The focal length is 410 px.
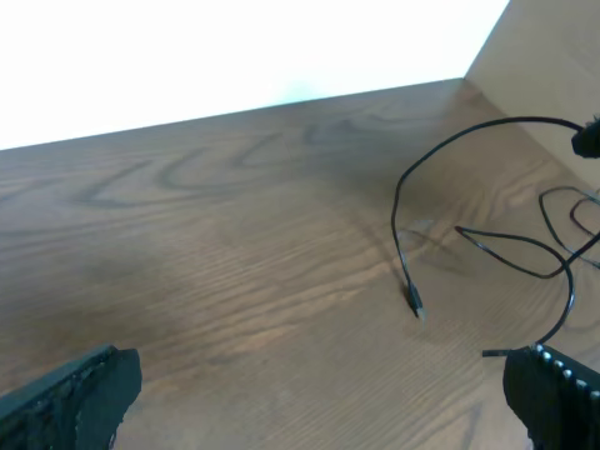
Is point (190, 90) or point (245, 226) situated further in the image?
point (190, 90)

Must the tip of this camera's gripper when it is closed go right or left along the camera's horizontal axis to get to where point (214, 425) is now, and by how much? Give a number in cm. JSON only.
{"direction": "left", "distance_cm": 8.1}

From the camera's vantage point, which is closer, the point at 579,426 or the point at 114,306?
the point at 579,426

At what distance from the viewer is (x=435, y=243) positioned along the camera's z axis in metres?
0.591

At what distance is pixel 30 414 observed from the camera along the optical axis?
0.070 metres

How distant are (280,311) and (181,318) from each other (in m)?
0.104

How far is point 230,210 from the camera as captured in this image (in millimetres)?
528

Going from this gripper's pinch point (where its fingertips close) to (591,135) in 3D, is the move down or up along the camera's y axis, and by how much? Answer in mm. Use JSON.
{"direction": "up", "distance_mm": 101}

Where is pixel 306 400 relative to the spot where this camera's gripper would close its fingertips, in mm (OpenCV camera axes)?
(2, 140, 307)

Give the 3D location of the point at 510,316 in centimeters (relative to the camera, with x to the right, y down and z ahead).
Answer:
(29.0, 12.6, 54.0)

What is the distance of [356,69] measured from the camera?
741 millimetres

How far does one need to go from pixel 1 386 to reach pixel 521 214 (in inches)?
29.25

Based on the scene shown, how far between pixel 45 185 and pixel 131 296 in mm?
176

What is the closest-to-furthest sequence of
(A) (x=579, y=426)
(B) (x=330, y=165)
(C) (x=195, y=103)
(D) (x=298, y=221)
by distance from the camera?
(A) (x=579, y=426) < (D) (x=298, y=221) < (C) (x=195, y=103) < (B) (x=330, y=165)

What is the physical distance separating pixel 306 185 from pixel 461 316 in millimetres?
279

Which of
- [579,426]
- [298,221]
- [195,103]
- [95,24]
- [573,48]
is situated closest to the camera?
[579,426]

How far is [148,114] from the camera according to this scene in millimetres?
567

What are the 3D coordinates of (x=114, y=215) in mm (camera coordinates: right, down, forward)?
(-211, -11, 477)

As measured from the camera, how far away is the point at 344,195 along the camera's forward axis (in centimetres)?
60.2

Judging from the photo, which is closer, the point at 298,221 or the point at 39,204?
the point at 39,204

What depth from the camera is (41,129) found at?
0.502 meters

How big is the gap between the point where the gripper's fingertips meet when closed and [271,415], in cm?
32.7

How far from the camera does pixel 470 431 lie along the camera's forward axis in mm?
424

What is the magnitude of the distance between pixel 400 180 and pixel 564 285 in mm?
306

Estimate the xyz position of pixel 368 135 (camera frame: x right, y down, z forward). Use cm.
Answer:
(12.2, -15.9, 71.5)

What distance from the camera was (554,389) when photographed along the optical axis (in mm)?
81

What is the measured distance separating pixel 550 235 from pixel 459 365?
0.356 meters
